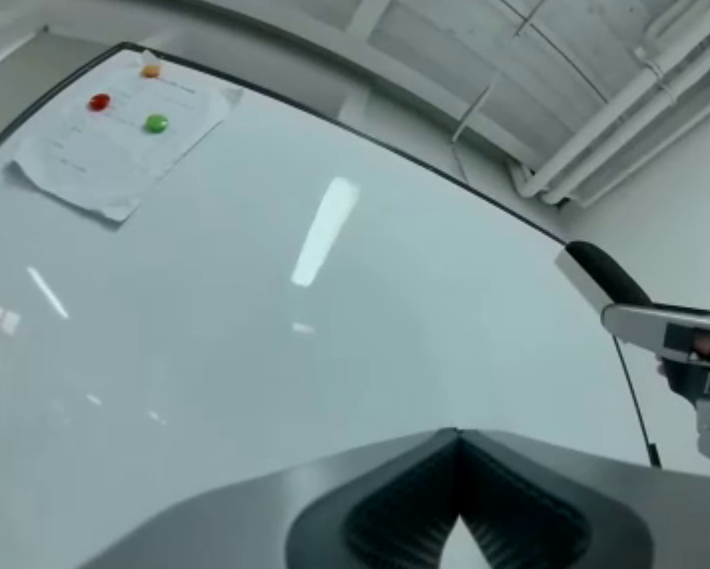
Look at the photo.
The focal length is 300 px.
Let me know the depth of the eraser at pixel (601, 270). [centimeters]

20.3 cm

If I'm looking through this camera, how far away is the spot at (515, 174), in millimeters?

1584 mm

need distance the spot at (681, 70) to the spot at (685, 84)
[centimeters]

8.5 cm

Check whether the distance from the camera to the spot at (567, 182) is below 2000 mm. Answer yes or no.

yes

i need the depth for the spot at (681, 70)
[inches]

29.0 in

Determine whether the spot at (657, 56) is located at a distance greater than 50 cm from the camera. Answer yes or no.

yes

